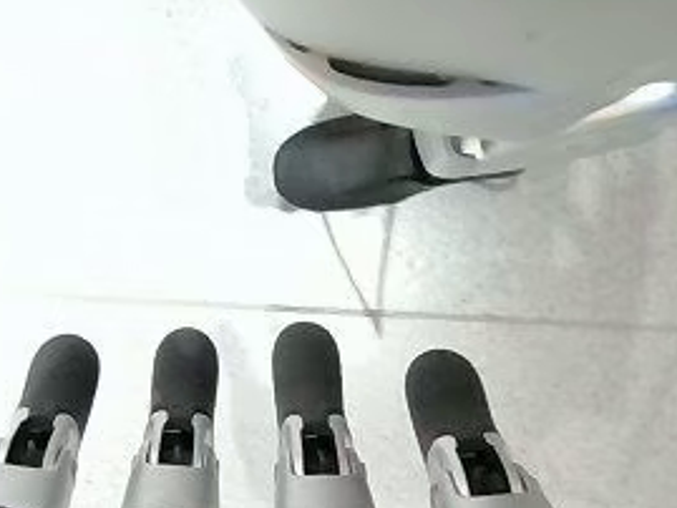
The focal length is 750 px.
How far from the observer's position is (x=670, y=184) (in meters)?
0.514

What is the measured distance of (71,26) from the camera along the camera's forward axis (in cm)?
48.7

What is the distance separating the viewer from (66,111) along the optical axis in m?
0.492

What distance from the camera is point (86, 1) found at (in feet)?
1.595

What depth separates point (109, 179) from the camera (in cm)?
50.0

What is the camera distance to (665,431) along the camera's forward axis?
1.728 feet

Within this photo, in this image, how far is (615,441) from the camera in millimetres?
523

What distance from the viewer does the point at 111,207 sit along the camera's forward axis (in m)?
0.503
